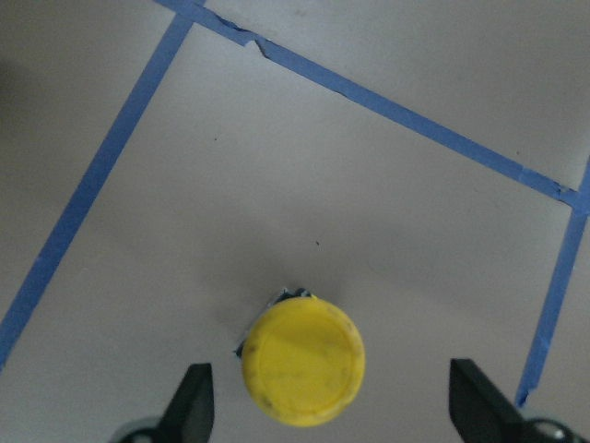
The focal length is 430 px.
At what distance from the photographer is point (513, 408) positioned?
114mm

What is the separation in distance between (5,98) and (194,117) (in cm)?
9.1

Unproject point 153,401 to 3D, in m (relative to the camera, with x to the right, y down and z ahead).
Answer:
(-0.065, 0.082, 0.195)

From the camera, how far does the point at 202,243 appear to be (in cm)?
20.9

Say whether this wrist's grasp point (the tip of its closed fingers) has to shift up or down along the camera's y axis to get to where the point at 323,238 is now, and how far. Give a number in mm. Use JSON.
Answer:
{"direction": "up", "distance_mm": 49}

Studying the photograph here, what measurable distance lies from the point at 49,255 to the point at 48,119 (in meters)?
0.066

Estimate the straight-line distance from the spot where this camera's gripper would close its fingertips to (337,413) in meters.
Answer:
0.028

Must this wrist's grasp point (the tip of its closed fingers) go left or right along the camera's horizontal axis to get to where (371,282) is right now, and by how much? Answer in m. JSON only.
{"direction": "right", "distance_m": 0.026}

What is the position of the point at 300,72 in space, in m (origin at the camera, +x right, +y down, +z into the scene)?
(0.002, -0.080, 0.230)

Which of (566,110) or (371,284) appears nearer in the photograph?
(371,284)

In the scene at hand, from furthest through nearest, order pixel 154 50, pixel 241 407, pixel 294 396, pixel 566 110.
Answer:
pixel 566 110 > pixel 154 50 > pixel 241 407 > pixel 294 396

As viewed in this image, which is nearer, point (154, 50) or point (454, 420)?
point (454, 420)

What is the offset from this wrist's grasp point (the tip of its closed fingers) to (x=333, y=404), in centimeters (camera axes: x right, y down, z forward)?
(-0.1, -0.2, -2.9)

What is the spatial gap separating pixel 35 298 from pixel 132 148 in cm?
8.3

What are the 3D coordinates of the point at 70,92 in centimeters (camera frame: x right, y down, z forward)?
(-11.2, -6.4, 21.2)

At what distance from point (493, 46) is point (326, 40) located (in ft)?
0.325

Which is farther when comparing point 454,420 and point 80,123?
point 80,123

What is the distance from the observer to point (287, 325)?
133 millimetres

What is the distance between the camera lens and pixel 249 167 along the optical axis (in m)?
0.218

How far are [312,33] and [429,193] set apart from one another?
10.8 centimetres

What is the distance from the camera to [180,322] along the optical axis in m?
0.202

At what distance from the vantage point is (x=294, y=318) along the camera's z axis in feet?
0.439

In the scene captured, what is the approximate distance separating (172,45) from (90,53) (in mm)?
41

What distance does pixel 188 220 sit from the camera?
21.0 centimetres

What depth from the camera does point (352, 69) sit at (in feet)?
0.769

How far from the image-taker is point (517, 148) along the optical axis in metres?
0.240

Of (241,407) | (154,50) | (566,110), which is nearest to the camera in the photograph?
(241,407)
